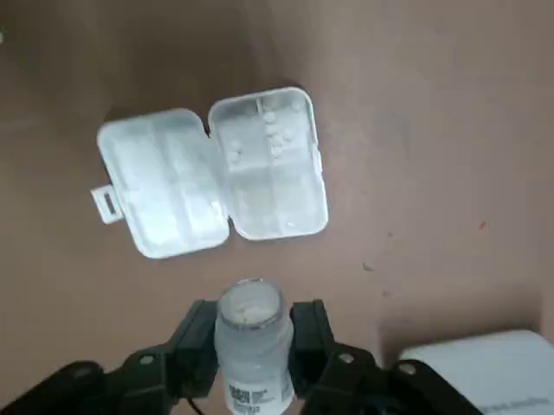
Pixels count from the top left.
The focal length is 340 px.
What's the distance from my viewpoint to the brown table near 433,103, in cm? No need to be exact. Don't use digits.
Twenty-five centimetres
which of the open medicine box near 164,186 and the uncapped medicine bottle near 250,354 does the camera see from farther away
The open medicine box
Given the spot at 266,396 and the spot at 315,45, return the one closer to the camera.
The spot at 266,396
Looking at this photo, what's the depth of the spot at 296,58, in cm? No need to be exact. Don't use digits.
Twenty-four centimetres
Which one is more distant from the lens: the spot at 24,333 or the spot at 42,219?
The spot at 24,333
